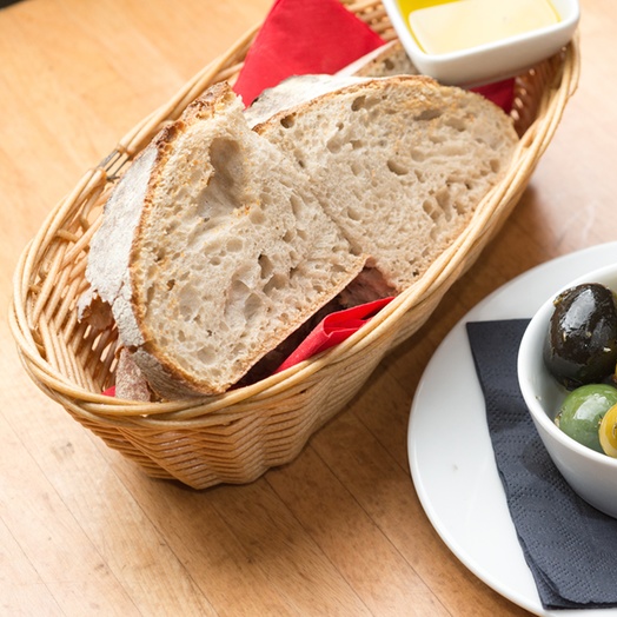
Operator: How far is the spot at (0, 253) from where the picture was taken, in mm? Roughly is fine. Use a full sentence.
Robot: The estimated depth of the spot at (0, 253) from the camera is 629 millimeters.
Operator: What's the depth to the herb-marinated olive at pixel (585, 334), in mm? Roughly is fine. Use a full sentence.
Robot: From where the picture was taken, the herb-marinated olive at pixel (585, 334) is about 502 millimeters away.
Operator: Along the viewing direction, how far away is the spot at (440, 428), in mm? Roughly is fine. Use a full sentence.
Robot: Seen from the camera, the spot at (440, 428) lies at a depth of 535 millimeters.
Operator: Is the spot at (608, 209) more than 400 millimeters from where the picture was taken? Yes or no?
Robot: yes
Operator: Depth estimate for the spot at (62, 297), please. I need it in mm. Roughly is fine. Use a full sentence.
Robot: From the viewpoint of this photo, the spot at (62, 297) is 539 millimeters away.
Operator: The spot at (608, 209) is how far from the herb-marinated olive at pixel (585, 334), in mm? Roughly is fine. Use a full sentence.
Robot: The herb-marinated olive at pixel (585, 334) and the spot at (608, 209) sit about 144 millimeters from each other.
